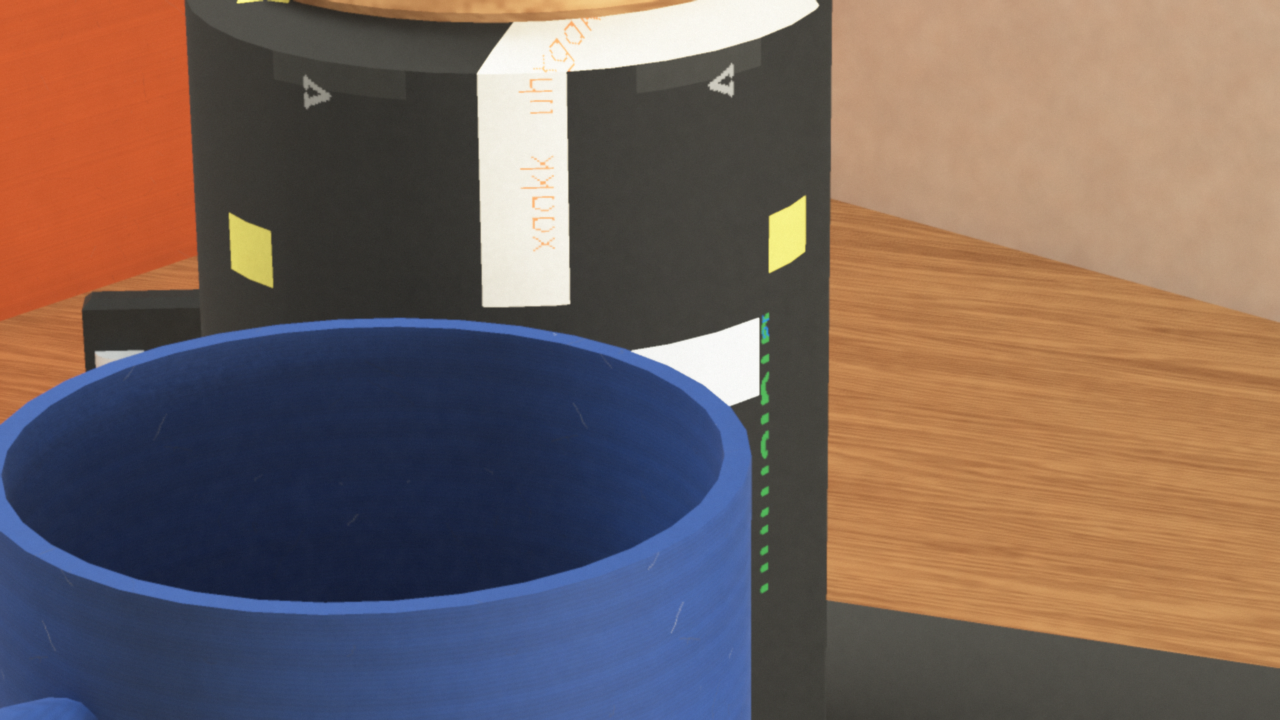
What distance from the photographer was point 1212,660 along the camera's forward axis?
2.105 feet

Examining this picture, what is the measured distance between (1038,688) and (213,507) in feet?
0.61

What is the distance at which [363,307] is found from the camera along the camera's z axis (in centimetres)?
52.6

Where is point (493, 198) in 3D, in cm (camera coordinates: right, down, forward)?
(-1.9, -2.1, 51.6)

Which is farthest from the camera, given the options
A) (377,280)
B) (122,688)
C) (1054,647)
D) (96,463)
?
(1054,647)

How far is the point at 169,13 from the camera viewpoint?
4.74 meters

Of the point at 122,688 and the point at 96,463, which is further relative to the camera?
the point at 96,463

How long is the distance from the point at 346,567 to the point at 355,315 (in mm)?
42

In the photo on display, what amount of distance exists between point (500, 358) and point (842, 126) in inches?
178.40

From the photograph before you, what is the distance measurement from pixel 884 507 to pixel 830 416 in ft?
0.84

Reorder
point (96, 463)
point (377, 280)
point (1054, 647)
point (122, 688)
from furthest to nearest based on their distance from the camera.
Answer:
point (1054, 647) → point (377, 280) → point (96, 463) → point (122, 688)

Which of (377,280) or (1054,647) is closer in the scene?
(377,280)

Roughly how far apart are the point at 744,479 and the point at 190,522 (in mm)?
82

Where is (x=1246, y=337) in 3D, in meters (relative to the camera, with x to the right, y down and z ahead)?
(0.695, -0.026, 4.574)

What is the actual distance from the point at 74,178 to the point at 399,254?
422.1 centimetres

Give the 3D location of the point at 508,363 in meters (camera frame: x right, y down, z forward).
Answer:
(-0.016, 0.000, 0.487)

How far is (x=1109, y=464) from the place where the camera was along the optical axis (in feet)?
13.86

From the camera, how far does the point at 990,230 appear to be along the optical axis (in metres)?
4.88

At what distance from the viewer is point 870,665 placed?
0.64 meters

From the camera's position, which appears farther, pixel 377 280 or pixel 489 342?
pixel 377 280

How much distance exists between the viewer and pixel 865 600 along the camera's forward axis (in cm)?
390.6

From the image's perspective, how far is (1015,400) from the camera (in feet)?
14.43

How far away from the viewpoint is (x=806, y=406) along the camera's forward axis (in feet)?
1.82
